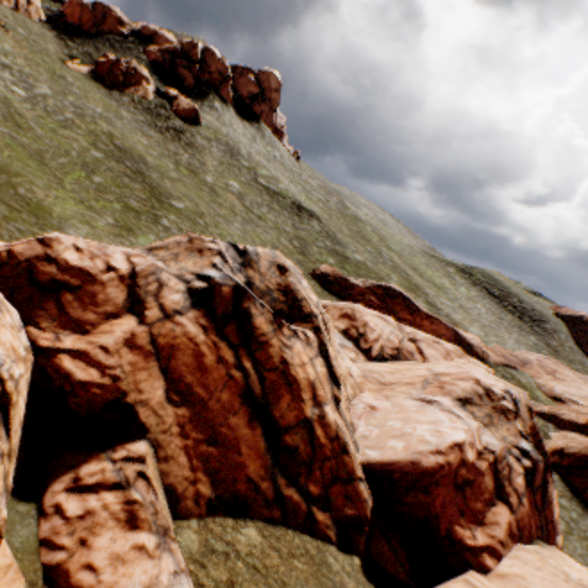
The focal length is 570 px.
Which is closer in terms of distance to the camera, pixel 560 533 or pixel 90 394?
pixel 90 394

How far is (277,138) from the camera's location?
81851 millimetres

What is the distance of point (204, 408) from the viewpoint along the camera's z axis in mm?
19342

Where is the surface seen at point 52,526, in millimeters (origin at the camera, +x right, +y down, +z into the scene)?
(-6561, 6312, 14449)

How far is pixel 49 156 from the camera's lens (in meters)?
36.2

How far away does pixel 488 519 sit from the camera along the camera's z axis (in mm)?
25141

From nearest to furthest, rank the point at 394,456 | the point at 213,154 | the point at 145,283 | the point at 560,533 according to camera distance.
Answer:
the point at 145,283, the point at 394,456, the point at 560,533, the point at 213,154

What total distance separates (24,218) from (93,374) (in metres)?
14.3

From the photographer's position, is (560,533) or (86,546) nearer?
(86,546)

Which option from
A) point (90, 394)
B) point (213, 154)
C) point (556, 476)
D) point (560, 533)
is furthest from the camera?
point (213, 154)

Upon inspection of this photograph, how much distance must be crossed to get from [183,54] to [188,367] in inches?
2275

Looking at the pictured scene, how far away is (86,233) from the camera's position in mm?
30452

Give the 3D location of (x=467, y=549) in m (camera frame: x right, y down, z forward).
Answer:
(7.00, 10.54, 23.66)

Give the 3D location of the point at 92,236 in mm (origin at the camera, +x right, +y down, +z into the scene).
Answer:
(-11112, -3080, 30500)

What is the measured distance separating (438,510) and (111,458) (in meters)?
14.0

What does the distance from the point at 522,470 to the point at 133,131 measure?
41.8 m

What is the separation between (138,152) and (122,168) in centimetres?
538

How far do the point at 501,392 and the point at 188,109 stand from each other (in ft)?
143

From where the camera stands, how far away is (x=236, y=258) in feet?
81.6

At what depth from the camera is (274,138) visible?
7750cm

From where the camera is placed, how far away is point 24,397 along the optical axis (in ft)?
51.8

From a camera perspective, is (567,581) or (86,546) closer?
(86,546)

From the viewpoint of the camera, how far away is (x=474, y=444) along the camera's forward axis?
86.3ft
